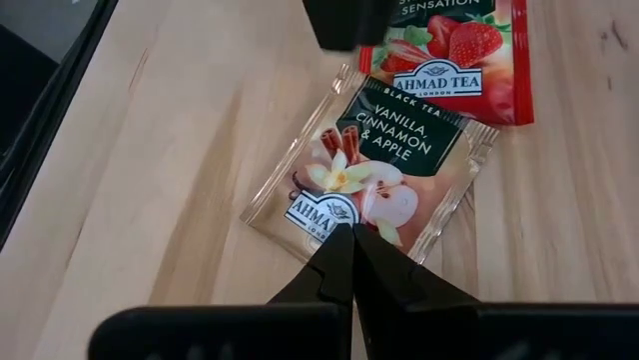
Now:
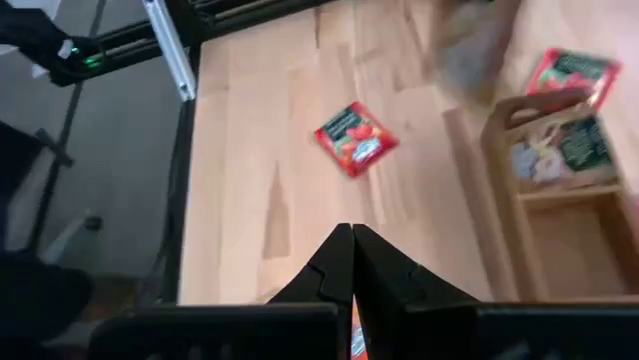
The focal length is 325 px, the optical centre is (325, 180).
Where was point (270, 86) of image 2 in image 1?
out of view
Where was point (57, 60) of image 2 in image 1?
out of view
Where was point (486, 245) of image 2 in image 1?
out of view
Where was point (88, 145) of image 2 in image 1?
hidden
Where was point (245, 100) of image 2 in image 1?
out of view
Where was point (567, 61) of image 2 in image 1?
out of view
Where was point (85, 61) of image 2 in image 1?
out of view
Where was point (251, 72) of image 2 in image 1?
out of view
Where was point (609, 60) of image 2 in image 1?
out of view
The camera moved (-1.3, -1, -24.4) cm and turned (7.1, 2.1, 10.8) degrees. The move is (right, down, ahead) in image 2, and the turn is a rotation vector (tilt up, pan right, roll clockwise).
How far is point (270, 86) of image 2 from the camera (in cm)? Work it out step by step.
In image 1: out of view, so can't triangulate
Depth ≈ 43.8 cm
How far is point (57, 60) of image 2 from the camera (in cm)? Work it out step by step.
In image 1: out of view, so can't triangulate
Depth ≈ 52.6 cm
